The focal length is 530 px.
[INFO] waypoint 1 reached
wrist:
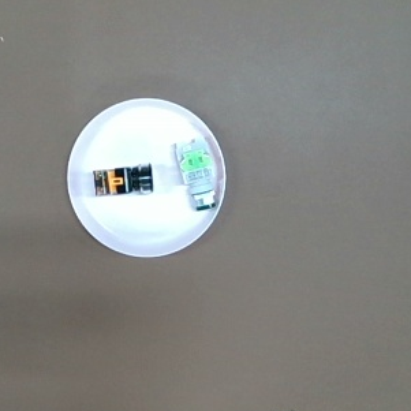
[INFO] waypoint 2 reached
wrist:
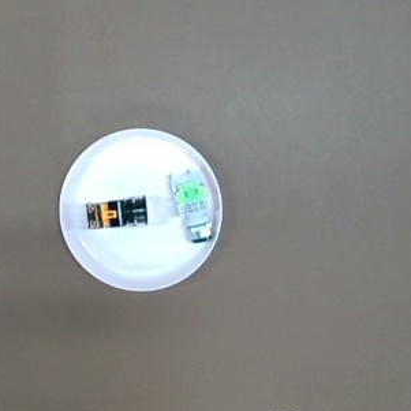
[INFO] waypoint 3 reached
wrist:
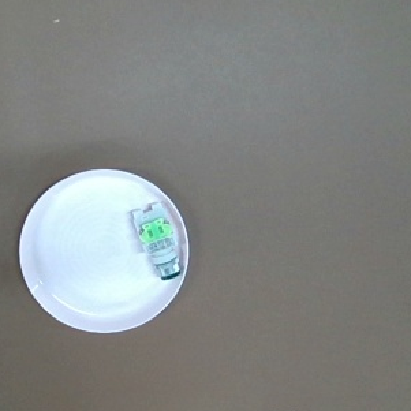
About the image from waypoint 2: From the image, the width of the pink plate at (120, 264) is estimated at 7.3 inches.
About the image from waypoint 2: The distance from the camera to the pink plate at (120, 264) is 24.4 inches.
